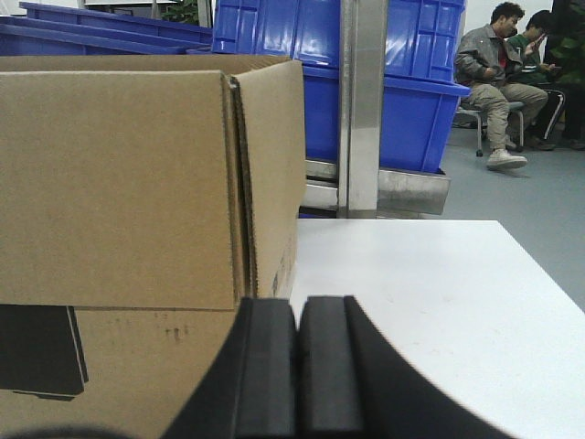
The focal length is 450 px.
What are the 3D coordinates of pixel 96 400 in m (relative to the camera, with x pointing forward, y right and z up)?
(0.312, -0.134, -0.133)

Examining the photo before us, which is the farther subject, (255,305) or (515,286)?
(515,286)

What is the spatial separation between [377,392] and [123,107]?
20.9 centimetres

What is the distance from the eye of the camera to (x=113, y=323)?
28.6cm

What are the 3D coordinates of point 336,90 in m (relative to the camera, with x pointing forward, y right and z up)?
(0.765, 0.075, 0.195)

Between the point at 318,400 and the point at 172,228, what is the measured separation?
0.645 feet

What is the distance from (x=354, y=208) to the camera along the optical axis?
0.767 meters

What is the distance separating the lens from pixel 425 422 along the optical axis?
64 mm

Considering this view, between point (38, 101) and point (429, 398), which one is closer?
point (429, 398)

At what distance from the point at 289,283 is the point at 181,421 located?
43.2 centimetres

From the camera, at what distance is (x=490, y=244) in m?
0.645

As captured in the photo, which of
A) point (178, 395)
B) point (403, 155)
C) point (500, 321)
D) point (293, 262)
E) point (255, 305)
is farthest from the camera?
point (403, 155)

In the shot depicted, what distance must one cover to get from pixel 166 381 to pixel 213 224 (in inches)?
4.82

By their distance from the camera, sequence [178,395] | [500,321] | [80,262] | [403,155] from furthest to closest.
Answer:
[403,155] → [500,321] → [178,395] → [80,262]

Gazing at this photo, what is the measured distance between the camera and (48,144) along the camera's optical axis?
245 mm

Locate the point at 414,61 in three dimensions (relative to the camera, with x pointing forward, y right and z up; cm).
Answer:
(76.2, 20.5, 24.1)

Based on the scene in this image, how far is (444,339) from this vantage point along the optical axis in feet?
1.475

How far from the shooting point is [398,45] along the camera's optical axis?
76.0cm

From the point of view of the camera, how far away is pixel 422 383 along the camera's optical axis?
75mm

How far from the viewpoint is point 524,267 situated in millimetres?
584

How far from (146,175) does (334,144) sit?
0.574 m

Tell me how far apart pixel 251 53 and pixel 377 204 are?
33.1 centimetres

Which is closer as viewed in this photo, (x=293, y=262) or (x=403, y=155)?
(x=293, y=262)
